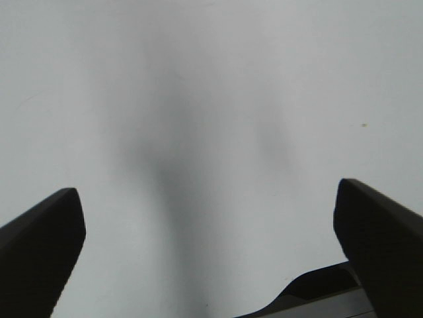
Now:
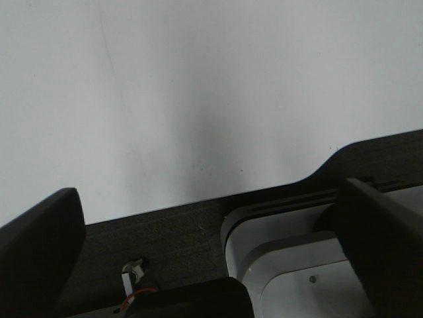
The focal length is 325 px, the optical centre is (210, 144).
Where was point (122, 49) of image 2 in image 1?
hidden
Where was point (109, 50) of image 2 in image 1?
hidden
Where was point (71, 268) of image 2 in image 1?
on the gripper
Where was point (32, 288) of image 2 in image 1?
on the gripper
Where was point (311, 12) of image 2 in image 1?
[254, 171]
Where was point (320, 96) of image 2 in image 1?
[264, 247]
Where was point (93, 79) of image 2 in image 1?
hidden
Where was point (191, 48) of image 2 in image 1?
[142, 212]
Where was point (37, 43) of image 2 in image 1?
out of view
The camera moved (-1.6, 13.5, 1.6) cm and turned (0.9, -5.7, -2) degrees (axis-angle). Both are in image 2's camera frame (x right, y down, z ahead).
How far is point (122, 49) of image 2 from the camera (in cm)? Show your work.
Match in image 1: hidden, so can't triangulate
Estimated depth ≈ 25.6 cm
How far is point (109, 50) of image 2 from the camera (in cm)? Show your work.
Match in image 1: hidden, so can't triangulate
Estimated depth ≈ 25.6 cm
